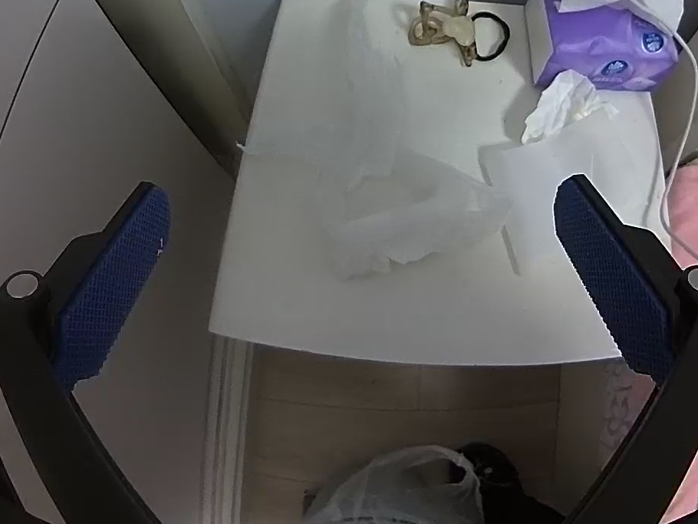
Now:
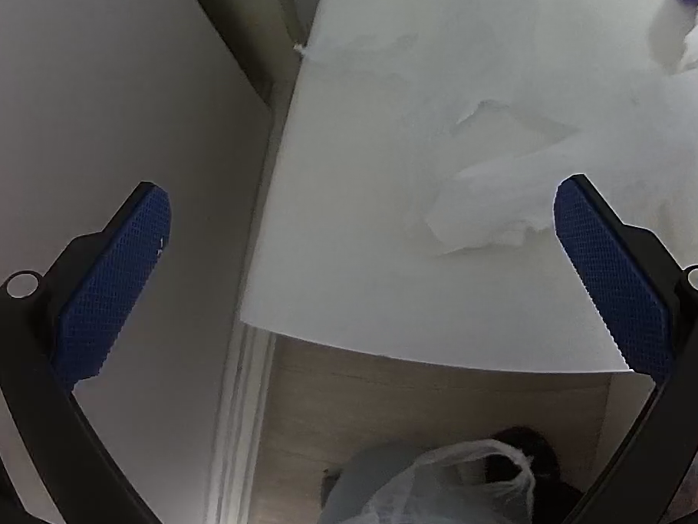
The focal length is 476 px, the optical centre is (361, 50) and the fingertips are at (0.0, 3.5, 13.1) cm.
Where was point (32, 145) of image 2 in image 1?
[60, 214]
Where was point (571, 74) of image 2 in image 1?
[434, 152]
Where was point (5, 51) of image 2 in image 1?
[40, 151]
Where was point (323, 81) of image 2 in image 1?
[257, 166]
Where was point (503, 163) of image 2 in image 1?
[381, 216]
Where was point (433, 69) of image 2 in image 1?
[332, 153]
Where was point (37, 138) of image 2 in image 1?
[63, 209]
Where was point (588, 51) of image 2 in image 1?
[449, 133]
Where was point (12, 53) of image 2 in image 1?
[45, 152]
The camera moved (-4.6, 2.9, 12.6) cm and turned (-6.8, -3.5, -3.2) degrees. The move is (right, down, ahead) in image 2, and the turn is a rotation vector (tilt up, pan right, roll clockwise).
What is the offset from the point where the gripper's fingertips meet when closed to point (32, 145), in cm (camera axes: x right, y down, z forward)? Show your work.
In image 1: (60, 214)
Lens distortion: too large to triangulate
Depth by eye ~ 23.0 cm
Right of the camera ~ -19.7 cm
Down from the camera ~ 5.7 cm
From the fingertips = (right, down, depth) - fingertips = (-19.7, 5.7, 23.0) - (0.0, 3.5, 13.1) = (-19.7, 2.2, 9.9) cm
If I closed now, would that point be between the fingertips? no
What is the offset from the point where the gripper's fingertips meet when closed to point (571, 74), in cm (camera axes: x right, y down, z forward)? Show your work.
In image 1: (434, 152)
Lens distortion: too large to triangulate
Depth by eye ~ 27.0 cm
Right of the camera ~ 12.8 cm
Down from the camera ~ 1.5 cm
From the fingertips = (right, down, depth) - fingertips = (12.8, 1.5, 27.0) - (0.0, 3.5, 13.1) = (12.8, -2.0, 13.9) cm
If I closed now, would that point be between the fingertips? no
